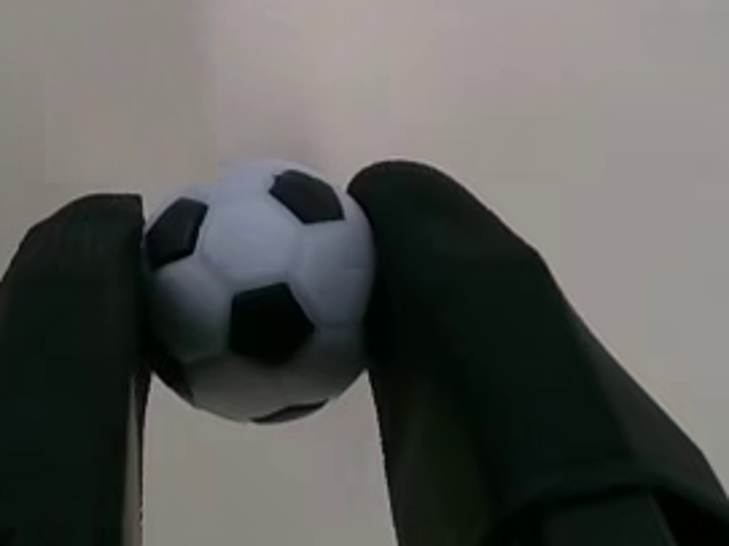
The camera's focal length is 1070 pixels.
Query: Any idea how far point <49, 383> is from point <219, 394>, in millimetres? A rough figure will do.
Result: ~23 millimetres
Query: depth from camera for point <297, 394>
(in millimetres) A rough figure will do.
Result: ~87 millimetres
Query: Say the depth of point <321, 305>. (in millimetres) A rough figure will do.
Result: ~85 millimetres
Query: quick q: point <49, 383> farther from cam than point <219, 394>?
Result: no
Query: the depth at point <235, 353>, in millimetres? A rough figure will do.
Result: ~85 millimetres
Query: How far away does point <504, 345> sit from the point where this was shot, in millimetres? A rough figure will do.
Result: ~72 millimetres
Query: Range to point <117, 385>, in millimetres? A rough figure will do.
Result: ~68 millimetres
